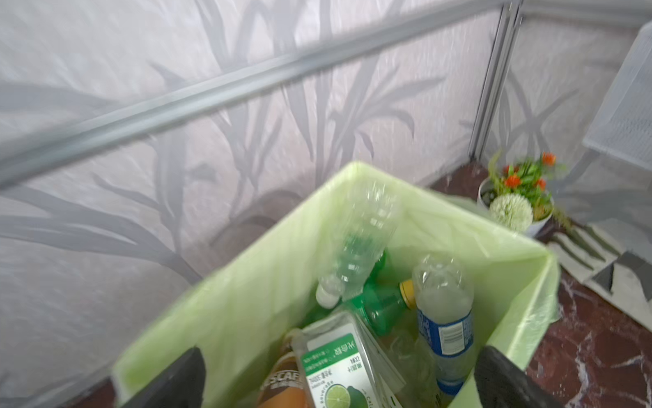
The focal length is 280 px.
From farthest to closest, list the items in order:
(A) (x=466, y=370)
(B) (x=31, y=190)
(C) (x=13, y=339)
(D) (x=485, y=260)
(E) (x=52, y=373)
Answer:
(E) (x=52, y=373)
(C) (x=13, y=339)
(B) (x=31, y=190)
(A) (x=466, y=370)
(D) (x=485, y=260)

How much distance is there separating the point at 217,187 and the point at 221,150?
2.55 inches

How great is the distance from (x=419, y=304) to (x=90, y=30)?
0.449m

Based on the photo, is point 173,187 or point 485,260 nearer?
point 485,260

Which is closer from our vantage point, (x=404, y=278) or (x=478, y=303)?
(x=478, y=303)

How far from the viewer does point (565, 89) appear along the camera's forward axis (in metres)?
0.566

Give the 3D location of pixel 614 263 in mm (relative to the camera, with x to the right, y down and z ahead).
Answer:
(558, 108, 500)

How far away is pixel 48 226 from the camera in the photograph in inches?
15.46

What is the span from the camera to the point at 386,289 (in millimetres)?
363

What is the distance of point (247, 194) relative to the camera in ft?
1.721

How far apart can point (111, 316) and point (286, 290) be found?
1.321ft

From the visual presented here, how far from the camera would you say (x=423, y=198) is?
0.913 feet

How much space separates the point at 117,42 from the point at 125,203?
0.672 ft

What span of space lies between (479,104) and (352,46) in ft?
1.569

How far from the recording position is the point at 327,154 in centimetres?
56.9

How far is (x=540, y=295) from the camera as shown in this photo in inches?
7.62

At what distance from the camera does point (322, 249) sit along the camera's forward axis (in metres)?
0.337

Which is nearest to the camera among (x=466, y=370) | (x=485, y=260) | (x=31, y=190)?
(x=485, y=260)

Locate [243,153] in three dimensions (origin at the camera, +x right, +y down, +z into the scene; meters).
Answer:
(-0.138, -0.080, 0.477)

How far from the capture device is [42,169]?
358 mm

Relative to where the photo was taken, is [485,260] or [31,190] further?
[31,190]

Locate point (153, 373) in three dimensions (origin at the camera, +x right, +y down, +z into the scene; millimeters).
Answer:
(-134, 123, 222)

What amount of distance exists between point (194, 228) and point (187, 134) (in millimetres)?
164
